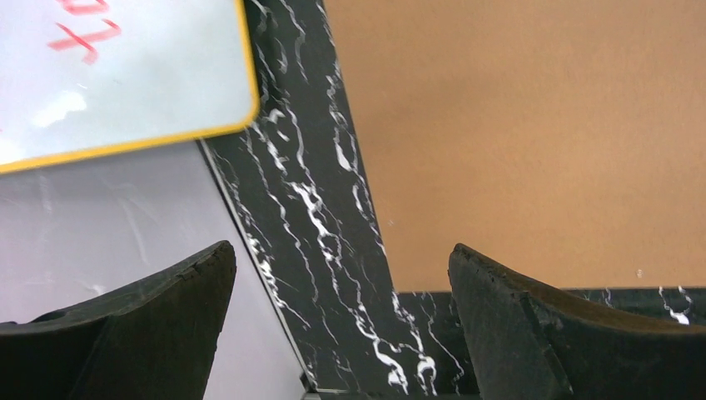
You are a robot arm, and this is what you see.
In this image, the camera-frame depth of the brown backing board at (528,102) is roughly 262 millimeters.
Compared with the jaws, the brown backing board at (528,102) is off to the right.
